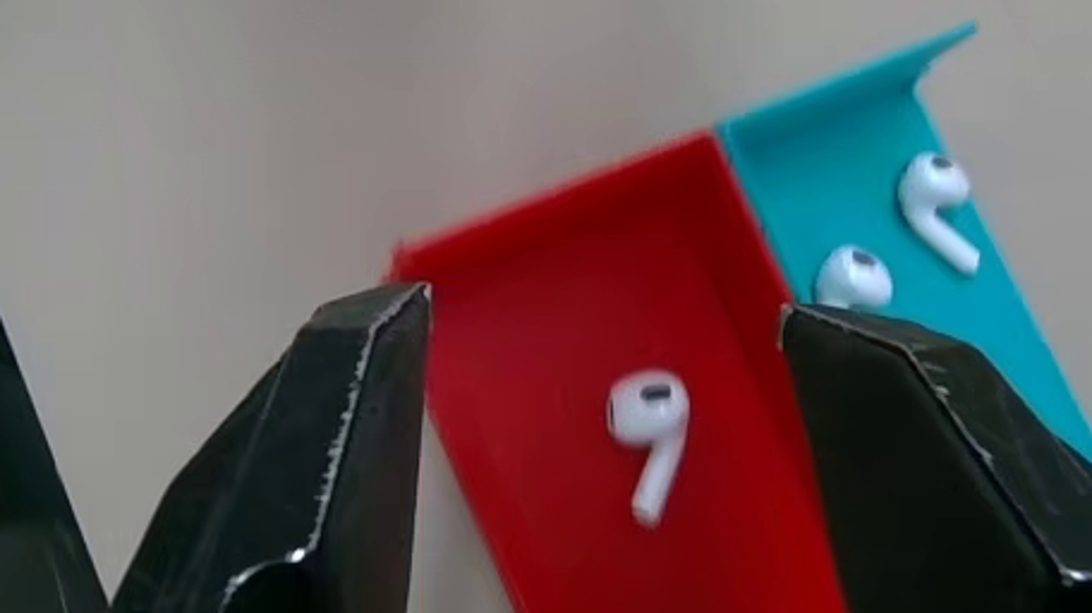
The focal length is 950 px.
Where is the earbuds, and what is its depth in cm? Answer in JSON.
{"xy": [652, 434], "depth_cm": 19.5}
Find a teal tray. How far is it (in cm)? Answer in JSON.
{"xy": [939, 288], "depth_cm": 21.3}
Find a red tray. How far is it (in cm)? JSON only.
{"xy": [652, 314], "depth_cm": 20.3}
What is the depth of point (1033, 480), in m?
0.07
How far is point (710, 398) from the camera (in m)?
0.20
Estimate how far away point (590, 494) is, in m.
0.19
